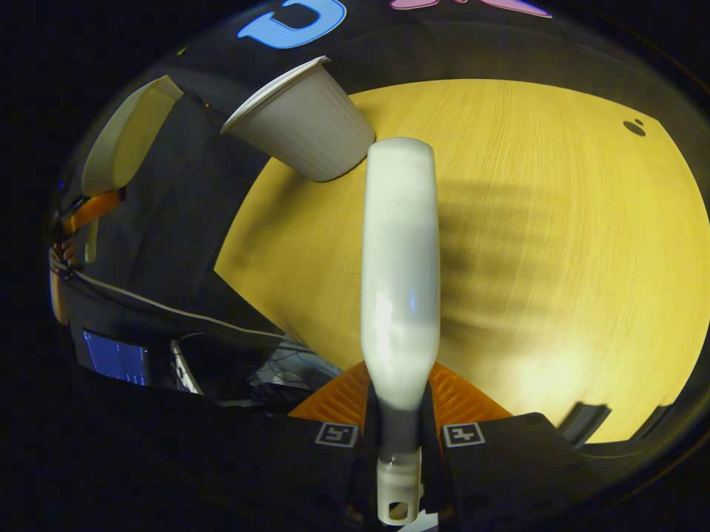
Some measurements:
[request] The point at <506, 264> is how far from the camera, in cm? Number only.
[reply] 22
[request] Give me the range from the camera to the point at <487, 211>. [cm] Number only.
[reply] 24
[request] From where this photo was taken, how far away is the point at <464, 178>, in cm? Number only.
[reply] 26
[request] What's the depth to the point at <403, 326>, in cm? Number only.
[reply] 9
